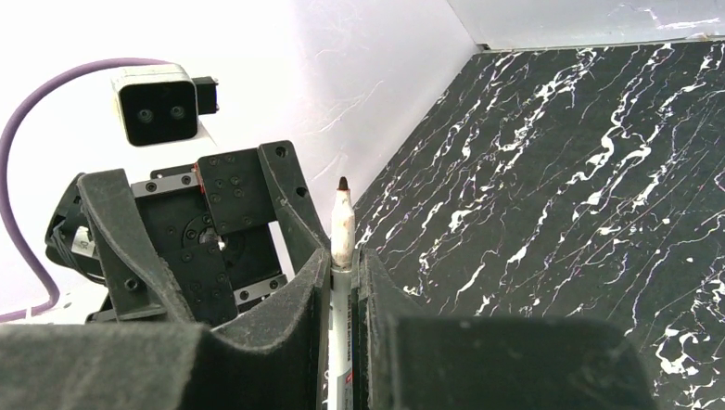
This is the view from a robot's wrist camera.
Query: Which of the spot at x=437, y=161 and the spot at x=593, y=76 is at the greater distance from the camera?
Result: The spot at x=437, y=161.
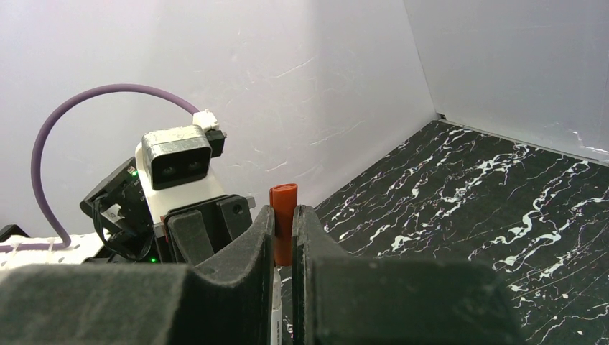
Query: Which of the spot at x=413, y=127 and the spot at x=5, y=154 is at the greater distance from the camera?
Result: The spot at x=413, y=127.
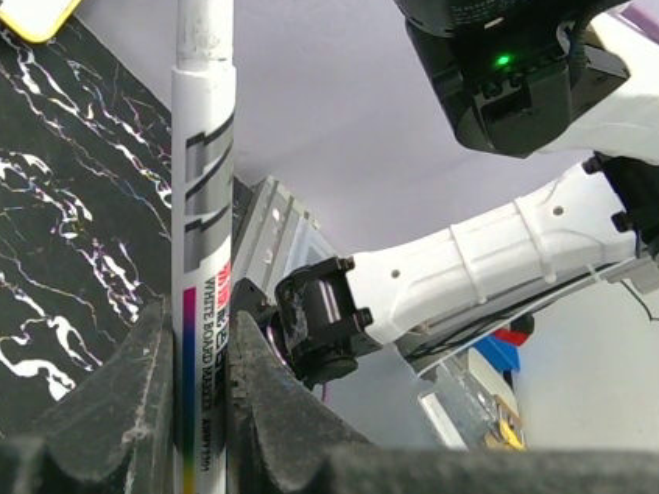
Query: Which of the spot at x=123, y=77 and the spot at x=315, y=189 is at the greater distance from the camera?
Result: The spot at x=315, y=189.
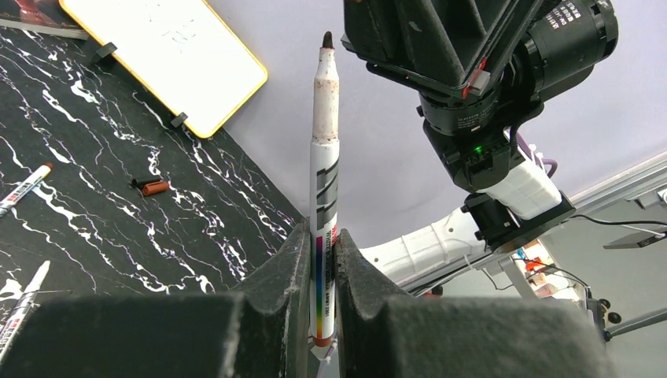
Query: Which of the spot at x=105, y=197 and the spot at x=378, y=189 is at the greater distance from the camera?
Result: The spot at x=378, y=189.
